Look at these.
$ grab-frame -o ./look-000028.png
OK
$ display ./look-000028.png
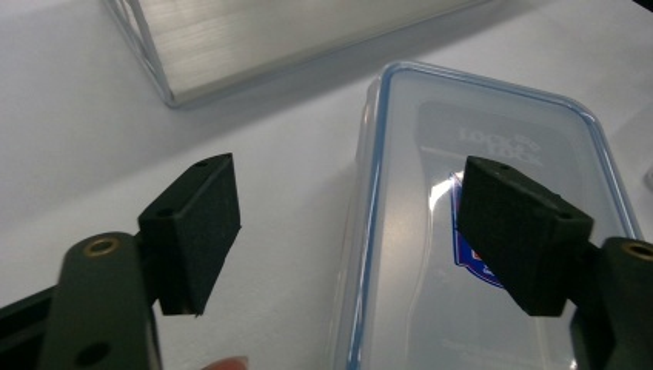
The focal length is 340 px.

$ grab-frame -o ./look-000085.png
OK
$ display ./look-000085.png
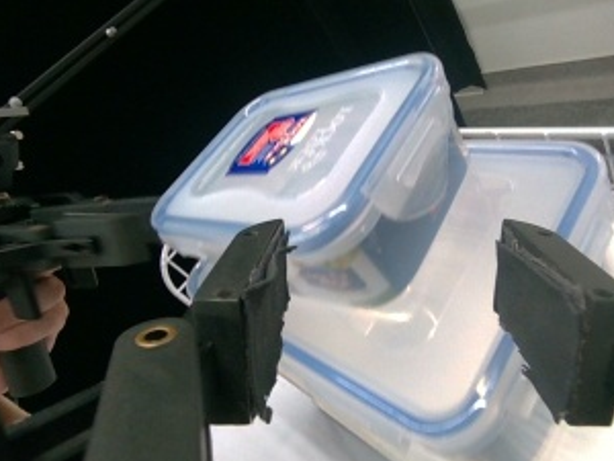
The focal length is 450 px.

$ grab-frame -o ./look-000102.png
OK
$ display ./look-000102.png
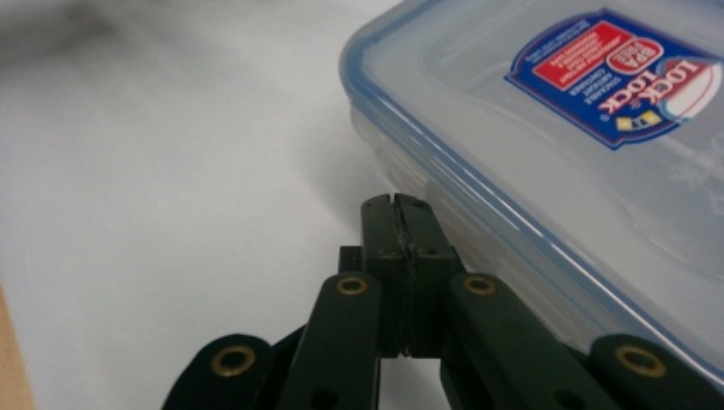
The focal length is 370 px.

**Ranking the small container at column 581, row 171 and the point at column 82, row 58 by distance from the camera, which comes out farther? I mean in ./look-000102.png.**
The point at column 82, row 58.

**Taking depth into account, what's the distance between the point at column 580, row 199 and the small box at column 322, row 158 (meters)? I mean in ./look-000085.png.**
0.090 meters.

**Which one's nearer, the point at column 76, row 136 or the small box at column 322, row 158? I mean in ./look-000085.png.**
The small box at column 322, row 158.

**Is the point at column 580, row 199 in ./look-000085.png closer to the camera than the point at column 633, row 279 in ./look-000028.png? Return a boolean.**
False

